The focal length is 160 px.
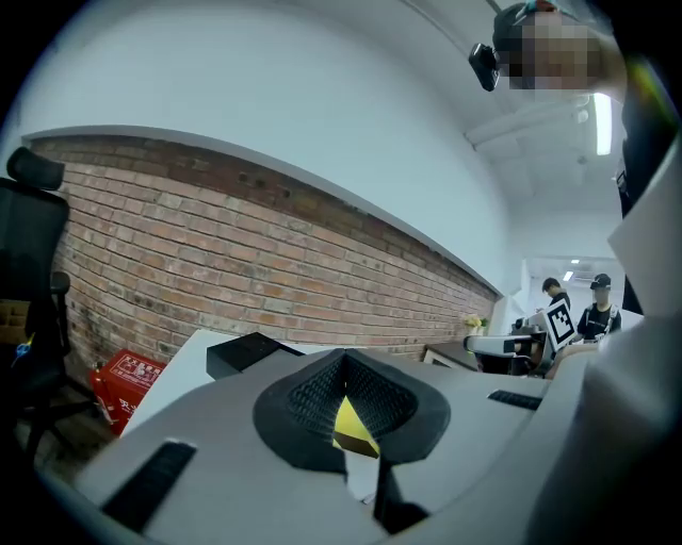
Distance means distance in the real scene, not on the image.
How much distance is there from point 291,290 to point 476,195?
1676 mm

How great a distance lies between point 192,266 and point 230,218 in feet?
0.763

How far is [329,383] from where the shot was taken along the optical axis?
84 mm

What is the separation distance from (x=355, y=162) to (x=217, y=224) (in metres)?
0.587

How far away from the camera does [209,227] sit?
0.493 meters

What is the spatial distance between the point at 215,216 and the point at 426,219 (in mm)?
976

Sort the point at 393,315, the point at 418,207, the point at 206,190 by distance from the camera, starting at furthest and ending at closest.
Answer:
1. the point at 393,315
2. the point at 418,207
3. the point at 206,190

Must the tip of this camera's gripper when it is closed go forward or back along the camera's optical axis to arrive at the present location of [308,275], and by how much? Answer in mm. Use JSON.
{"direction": "forward", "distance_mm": 565}

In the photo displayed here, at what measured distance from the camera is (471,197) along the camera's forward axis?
105.4cm

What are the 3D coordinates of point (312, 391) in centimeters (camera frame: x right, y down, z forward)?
(-1.4, 5.9, 6.8)

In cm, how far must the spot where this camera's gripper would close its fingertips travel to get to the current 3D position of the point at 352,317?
69.7

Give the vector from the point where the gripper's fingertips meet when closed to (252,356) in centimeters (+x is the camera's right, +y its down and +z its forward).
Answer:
(-23.9, 16.8, 25.0)

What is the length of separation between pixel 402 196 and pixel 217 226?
0.797 m

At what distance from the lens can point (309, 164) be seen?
50.3 cm

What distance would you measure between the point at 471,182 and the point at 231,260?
1784 mm

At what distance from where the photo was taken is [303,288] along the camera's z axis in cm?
66.9

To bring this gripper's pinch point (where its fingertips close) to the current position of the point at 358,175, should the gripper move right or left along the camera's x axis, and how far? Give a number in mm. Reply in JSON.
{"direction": "right", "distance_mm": 63}

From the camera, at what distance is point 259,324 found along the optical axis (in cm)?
59.7

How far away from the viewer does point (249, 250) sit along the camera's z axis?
0.568 meters

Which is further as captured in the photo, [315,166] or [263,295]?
[263,295]

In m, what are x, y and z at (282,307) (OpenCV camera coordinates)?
(-0.238, 0.149, 0.635)

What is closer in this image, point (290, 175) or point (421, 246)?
point (290, 175)

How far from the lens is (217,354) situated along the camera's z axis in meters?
0.304

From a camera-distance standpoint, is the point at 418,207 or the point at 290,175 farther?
the point at 418,207

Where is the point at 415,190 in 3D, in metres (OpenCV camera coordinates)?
(0.382, -0.419, 0.736)

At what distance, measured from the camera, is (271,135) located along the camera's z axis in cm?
43.3

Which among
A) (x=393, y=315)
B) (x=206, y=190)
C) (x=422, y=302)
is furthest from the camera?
(x=422, y=302)
